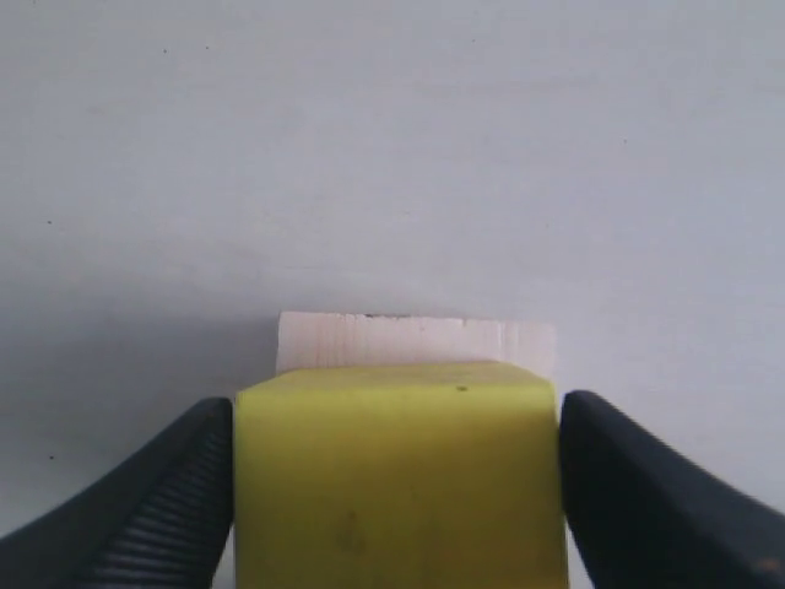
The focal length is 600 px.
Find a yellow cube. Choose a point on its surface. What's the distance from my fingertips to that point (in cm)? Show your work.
Where the fingertips would meet: pixel (398, 441), depth ≈ 12.0 cm
Yellow cube: pixel (388, 477), depth ≈ 10.2 cm
Ahead = object depth - fingertip depth = 10.2 - 12.0 = -1.8 cm
Right of the fingertips ≈ -0.2 cm
Down from the fingertips ≈ 0.1 cm
Total distance = sqrt(ahead^2 + right^2 + down^2) = sqrt((-1.8)^2 + (-0.2)^2 + 0.1^2) = 1.8 cm
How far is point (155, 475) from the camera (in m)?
0.086
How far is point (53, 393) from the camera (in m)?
0.260
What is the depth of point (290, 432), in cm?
10.3
